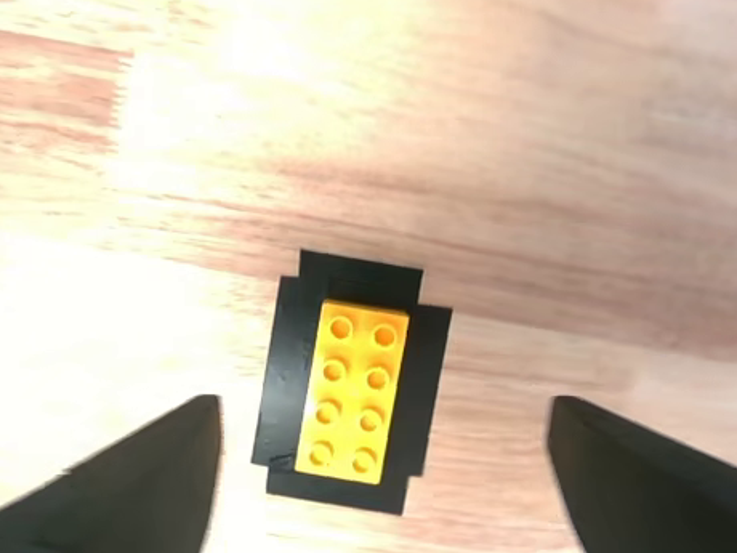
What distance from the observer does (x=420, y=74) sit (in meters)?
0.25

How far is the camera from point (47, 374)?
9.94 inches

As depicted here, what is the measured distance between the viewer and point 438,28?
9.88 inches

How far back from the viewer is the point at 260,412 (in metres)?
0.26

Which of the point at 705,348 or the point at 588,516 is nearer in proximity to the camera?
the point at 588,516

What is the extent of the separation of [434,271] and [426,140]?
0.05m

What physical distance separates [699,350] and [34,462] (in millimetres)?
279

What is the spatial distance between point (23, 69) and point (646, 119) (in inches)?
9.69

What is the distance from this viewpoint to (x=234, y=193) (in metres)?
0.25

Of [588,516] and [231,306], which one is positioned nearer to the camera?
[588,516]

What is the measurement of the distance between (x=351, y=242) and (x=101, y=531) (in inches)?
7.84

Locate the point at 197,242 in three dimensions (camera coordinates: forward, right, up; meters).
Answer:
(0.252, -0.069, 0.013)

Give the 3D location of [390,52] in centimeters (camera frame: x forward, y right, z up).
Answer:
(25.1, 0.8, 8.7)

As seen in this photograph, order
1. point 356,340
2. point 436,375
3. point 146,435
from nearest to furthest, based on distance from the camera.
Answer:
point 146,435 → point 356,340 → point 436,375

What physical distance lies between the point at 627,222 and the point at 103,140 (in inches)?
8.30

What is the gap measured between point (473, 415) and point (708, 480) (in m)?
0.19

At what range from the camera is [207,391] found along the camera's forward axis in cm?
25.5

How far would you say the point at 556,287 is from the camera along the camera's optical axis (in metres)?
0.26

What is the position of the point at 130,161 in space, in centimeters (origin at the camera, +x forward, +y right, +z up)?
(24.9, -9.5, 4.6)

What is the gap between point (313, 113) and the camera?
0.25 metres

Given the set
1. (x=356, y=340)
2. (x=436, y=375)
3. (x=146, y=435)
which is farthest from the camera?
(x=436, y=375)

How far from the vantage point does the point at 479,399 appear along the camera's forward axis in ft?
0.85
